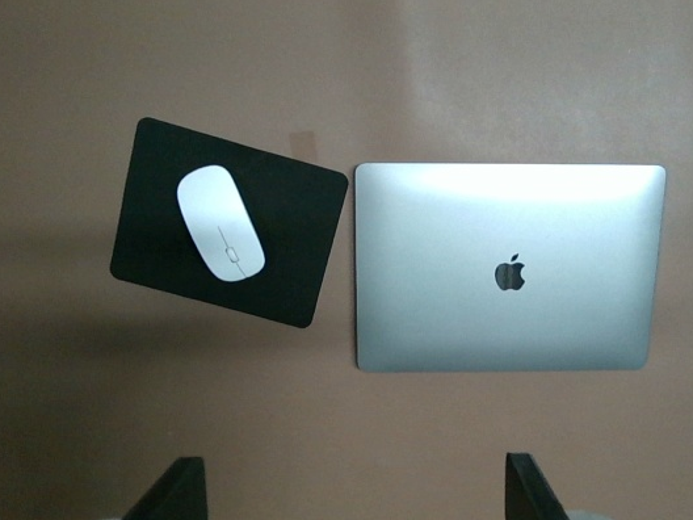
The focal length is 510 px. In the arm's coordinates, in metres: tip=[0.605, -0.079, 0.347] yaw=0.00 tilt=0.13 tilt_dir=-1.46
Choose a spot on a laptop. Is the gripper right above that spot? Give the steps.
Laptop: pixel (505, 267)
Spot straight below the gripper: (374, 262)
Error right in the picture: about 0.130 m
Error up in the picture: about -0.008 m
Picture right, in the arm's axes = (cos(yaw), sin(yaw)) = (cos(0.00), sin(0.00)) = (1.000, 0.000)
Picture up, in the arm's axes = (-sin(yaw), cos(yaw)) = (0.000, 1.000)
Move = error right * picture right + error up * picture up = 0.130 * (1.000, 0.000) + (-0.008) * (0.000, 1.000) = (0.130, -0.008) m
Goal = tip + move = (0.605, -0.079) + (0.130, -0.008) = (0.735, -0.087) m
Distance to move = sqrt(0.130^2 + (-0.008)^2) = 0.130 m
Lined up (within 0.02 m)? 0.130 >= 0.02, so no
